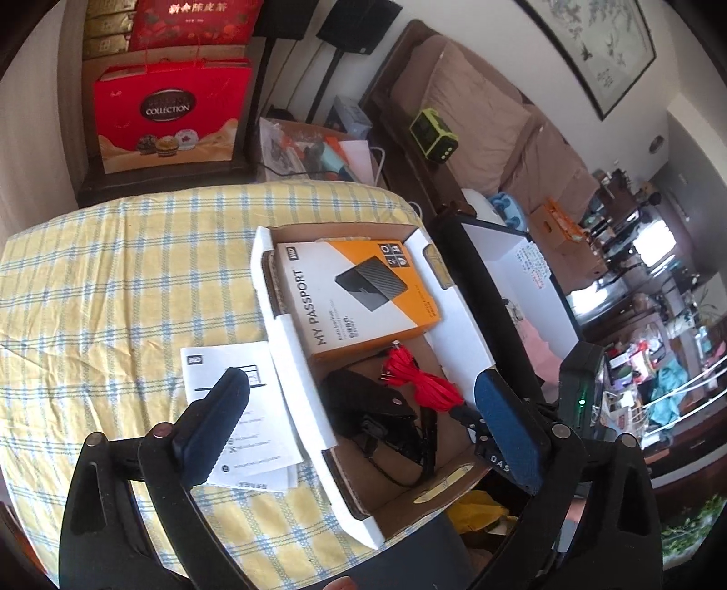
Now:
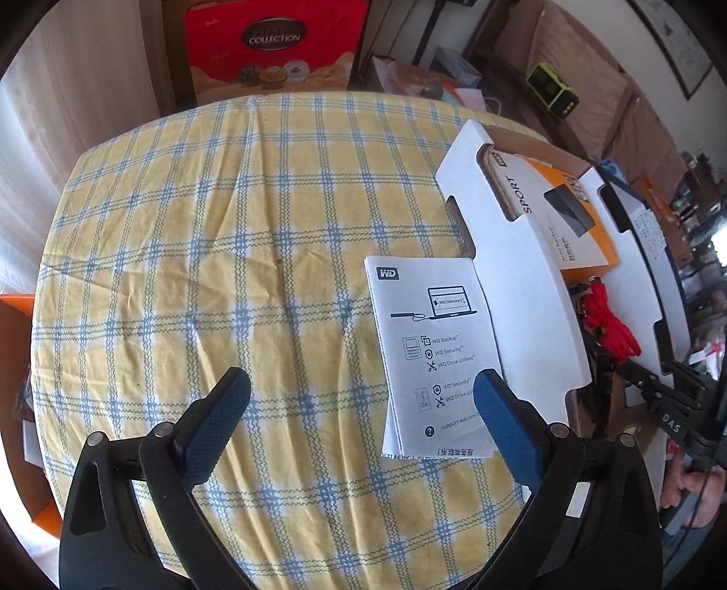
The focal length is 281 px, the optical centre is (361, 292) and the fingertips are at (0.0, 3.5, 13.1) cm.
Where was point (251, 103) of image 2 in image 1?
[121, 208]
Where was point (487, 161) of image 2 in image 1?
[271, 263]
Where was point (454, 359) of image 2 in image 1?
[244, 420]
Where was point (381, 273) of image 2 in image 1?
[190, 360]
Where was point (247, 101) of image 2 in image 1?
[119, 205]
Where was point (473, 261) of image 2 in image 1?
[268, 344]
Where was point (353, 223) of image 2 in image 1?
[179, 319]
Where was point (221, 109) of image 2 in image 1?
[100, 213]
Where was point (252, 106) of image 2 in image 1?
[122, 211]
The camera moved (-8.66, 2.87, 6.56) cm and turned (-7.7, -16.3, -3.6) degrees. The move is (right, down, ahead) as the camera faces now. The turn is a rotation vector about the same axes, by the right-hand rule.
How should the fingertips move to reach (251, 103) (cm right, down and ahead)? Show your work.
Same point in image 1: (121, 208)
Lens distortion: too large to triangulate
Estimated depth ≈ 19.0 cm
Right of the camera ≈ -9.5 cm
Down from the camera ≈ -16.4 cm
Offset = (right, down, depth) − fingertips = (-9.5, -16.4, 19.0) − (0.0, 3.5, 13.1) = (-9.5, -19.9, 5.9) cm
Between the fingers? no
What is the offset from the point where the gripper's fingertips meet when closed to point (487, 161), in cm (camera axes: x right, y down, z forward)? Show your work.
Same point in image 1: (271, 263)
Lens distortion: too large to triangulate
Estimated depth ≈ 15.1 cm
Right of the camera ≈ 8.0 cm
Down from the camera ≈ -8.3 cm
Offset = (right, down, depth) − fingertips = (8.0, -8.3, 15.1) − (0.0, 3.5, 13.1) = (8.0, -11.8, 2.0) cm
Between the fingers? no
